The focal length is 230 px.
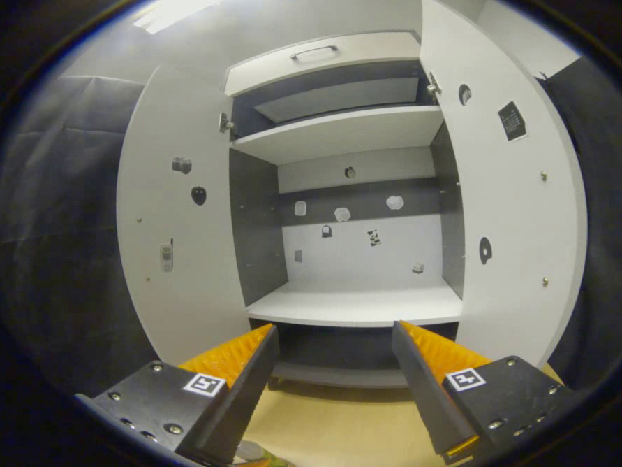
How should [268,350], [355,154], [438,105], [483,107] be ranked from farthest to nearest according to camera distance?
[355,154] → [438,105] → [483,107] → [268,350]

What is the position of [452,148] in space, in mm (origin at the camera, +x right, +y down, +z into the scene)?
(260, -183, 331)

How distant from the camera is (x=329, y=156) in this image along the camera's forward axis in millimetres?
636

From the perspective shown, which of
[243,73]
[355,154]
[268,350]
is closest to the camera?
[268,350]

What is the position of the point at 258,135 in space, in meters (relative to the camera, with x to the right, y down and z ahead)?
(-0.122, -0.248, 0.449)

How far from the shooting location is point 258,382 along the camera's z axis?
9.3cm

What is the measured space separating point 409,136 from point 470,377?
553 millimetres

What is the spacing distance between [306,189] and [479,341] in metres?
0.622

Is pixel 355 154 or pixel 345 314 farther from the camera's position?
pixel 355 154

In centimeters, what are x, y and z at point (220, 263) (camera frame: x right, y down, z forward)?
(-18.5, 6.9, 42.3)

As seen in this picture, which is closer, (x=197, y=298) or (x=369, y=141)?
(x=197, y=298)

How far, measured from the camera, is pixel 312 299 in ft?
1.829

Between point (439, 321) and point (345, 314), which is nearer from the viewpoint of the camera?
point (439, 321)

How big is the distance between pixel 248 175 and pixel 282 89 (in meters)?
0.275

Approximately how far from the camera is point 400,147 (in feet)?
1.791

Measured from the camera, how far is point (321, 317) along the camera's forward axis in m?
0.444

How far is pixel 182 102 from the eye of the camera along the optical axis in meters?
0.298

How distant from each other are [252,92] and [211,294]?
54.3 cm

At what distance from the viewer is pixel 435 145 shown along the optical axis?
449mm

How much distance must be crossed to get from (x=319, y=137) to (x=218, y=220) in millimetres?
305

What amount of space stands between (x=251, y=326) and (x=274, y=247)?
27.3 cm

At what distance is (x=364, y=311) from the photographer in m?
0.452

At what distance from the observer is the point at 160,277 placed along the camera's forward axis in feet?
0.914
